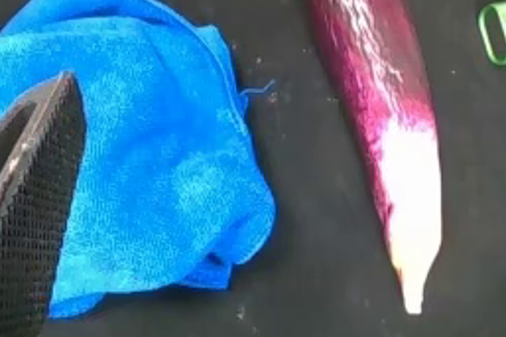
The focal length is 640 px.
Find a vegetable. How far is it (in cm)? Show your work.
Pixel: (375, 91)
Edge pixels: (355, 133), (431, 108)
Size in the image = √((431 − 355)² + (133 − 108)²) = 80 px
Physical size ≈ 3.5 cm
Distance from the camera = focal length × physical size / size in the image = 640 × 3.5 / 80 = 28.0 cm
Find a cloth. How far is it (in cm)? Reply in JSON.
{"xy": [142, 160], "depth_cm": 24.4}
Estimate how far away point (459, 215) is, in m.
0.307
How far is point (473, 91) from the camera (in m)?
0.325
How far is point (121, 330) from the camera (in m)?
0.263
